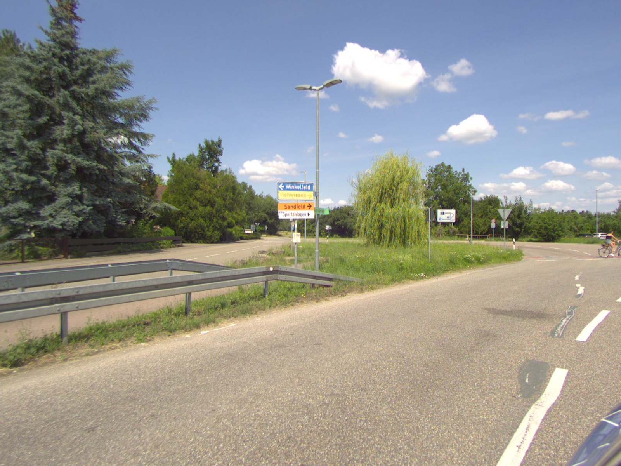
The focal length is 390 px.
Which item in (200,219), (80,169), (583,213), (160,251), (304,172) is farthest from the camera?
(583,213)

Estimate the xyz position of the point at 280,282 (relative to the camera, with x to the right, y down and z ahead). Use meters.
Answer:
(-0.74, 1.16, 9.47)

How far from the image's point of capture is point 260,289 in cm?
878

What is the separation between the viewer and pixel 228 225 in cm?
5524

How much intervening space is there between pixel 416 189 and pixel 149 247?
25.1 m

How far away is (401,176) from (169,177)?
2631 cm

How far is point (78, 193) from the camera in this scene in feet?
65.7

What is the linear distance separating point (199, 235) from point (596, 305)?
3969 cm

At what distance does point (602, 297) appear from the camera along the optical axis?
882 centimetres

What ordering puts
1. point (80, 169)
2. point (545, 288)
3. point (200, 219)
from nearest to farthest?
1. point (545, 288)
2. point (80, 169)
3. point (200, 219)

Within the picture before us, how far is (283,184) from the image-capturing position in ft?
33.2

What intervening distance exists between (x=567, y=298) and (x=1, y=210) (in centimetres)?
2279

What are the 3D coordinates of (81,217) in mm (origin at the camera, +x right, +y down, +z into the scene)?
(-11837, -790, 19715)

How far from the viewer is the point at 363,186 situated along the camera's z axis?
38772mm

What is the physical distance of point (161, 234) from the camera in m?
31.9

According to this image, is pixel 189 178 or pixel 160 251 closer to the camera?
pixel 160 251

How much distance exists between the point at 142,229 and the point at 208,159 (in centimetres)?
3237

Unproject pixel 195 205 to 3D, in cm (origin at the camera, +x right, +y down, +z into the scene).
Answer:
(-1283, -296, 4268)

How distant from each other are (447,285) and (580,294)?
3119 millimetres

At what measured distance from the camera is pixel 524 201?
5574 centimetres

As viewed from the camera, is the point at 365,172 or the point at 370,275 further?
the point at 365,172

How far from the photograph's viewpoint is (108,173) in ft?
72.0

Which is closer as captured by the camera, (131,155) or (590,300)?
(590,300)
